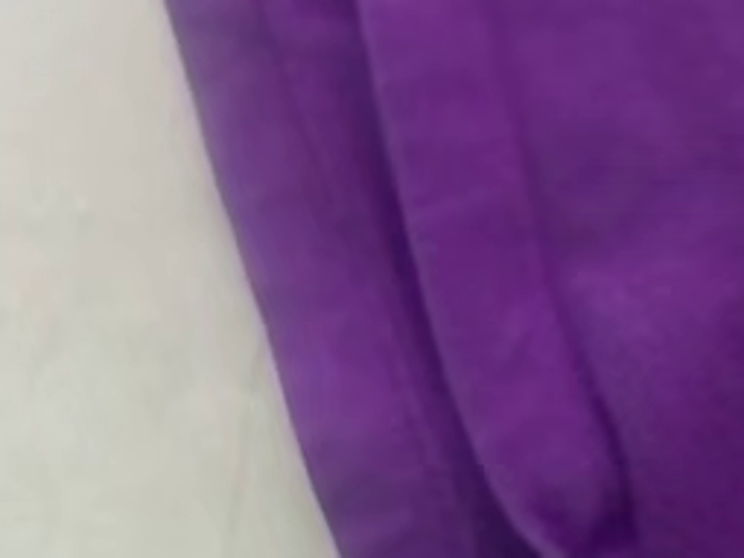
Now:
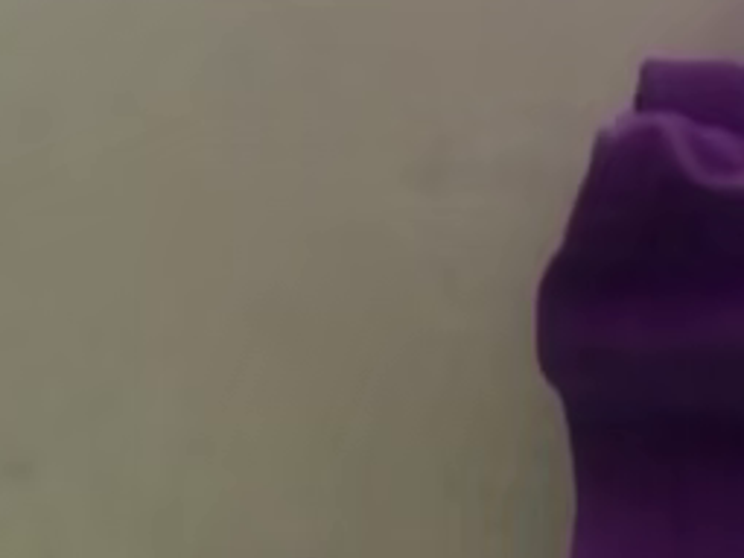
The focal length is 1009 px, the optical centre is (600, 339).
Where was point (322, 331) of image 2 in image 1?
out of view
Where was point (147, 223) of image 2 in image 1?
out of view
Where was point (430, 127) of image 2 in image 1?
out of view
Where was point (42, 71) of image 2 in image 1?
out of view
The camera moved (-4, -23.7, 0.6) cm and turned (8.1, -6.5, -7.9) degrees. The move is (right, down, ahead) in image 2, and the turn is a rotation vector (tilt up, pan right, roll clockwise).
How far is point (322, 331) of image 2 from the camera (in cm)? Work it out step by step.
Match in image 1: out of view, so can't triangulate
Estimated depth ≈ 19.3 cm
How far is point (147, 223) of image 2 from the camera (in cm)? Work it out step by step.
Match in image 1: out of view, so can't triangulate
Estimated depth ≈ 20.2 cm
